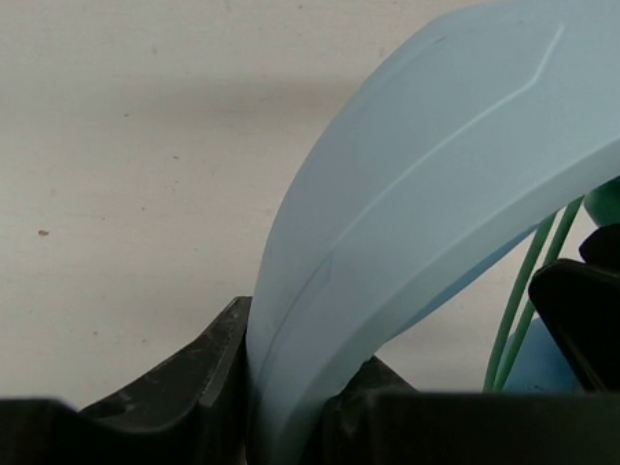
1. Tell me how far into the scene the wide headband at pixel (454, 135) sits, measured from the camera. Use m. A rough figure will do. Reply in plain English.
Measured from the camera, the wide headband at pixel (454, 135) is 0.07 m away.
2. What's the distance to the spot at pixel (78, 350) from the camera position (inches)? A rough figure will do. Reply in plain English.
From where the picture was taken, the spot at pixel (78, 350) is about 14 in away.
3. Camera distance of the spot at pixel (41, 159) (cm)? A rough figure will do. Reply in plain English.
Looking through the camera, the spot at pixel (41, 159) is about 38 cm away.
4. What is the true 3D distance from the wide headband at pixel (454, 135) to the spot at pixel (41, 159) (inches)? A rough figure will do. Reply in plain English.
A straight line from the wide headband at pixel (454, 135) to the spot at pixel (41, 159) would be 15 in long.
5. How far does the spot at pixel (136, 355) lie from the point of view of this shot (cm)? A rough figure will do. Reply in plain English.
Relative to the camera, the spot at pixel (136, 355) sits at a depth of 37 cm.
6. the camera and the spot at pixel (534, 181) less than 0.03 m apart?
no
